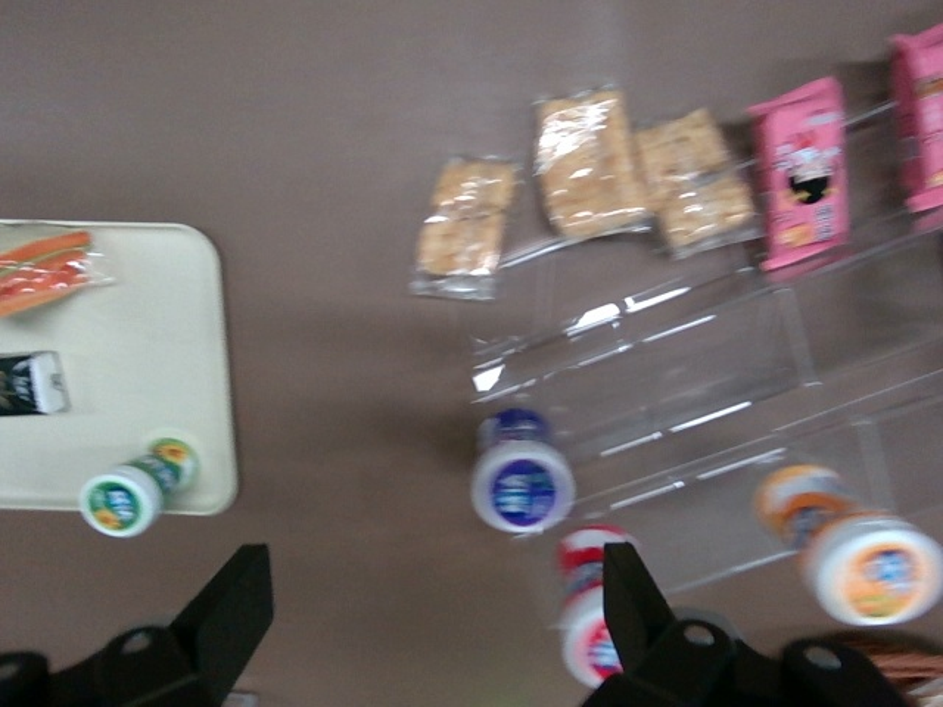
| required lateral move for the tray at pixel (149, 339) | left |
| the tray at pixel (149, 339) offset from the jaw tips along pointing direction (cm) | 34.9 |
